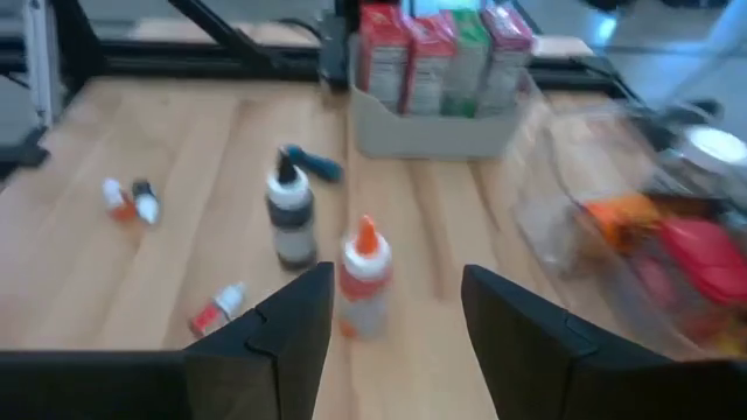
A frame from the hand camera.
If the red lid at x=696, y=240 should be pushed toward the black bottle at x=288, y=191, do the fingers go on its left or right side in the camera image? Answer: Right.
Taking horizontal pixel position as a number rising toward the right, does the black bottle at x=288, y=191 score higher than the red lid? Answer: No.
